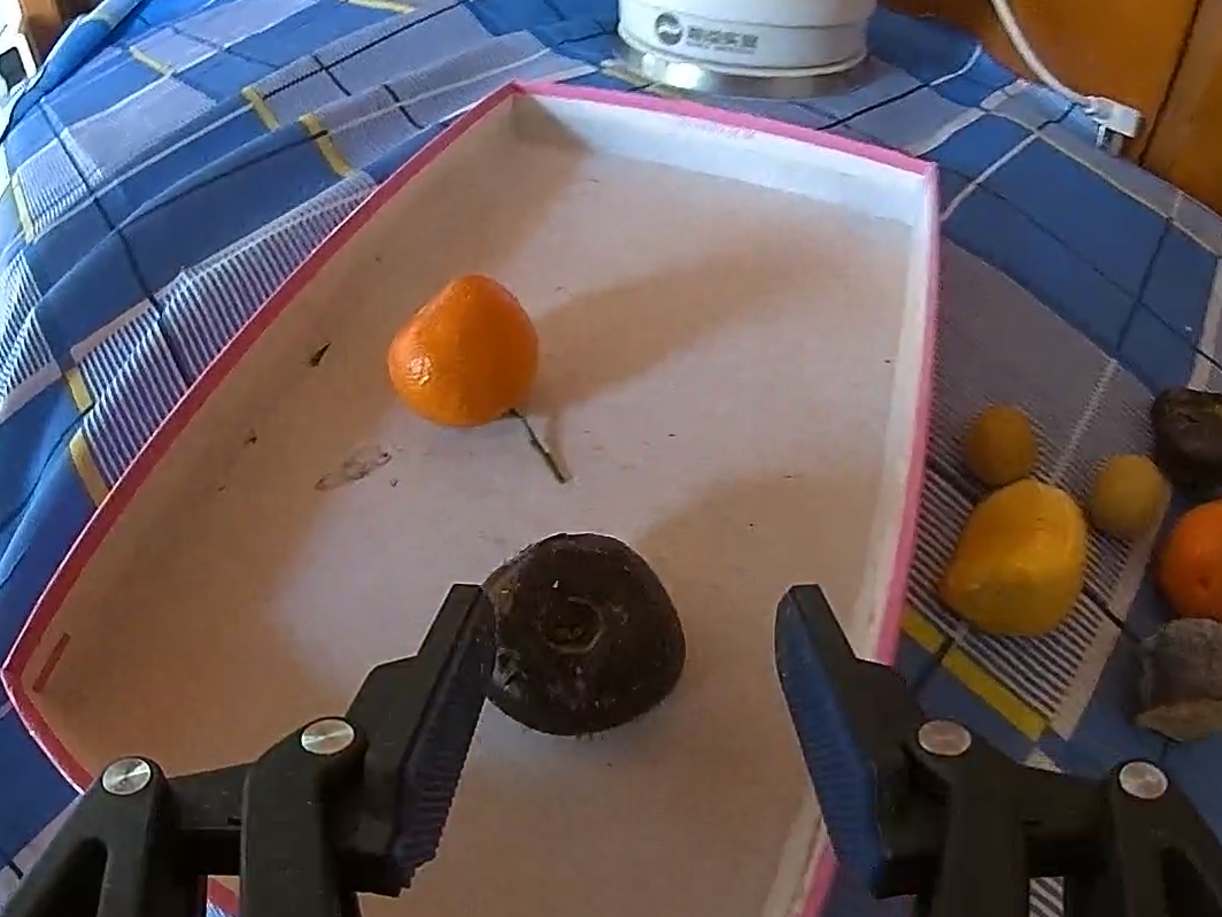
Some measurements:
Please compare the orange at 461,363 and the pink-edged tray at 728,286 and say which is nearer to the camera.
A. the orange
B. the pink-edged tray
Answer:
A. the orange
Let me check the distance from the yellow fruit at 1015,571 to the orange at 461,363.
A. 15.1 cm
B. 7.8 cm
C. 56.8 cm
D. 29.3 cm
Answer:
A. 15.1 cm
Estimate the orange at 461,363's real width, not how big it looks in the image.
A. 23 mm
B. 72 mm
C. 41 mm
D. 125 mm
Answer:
C. 41 mm
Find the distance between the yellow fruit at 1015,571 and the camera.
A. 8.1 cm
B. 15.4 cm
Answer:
B. 15.4 cm
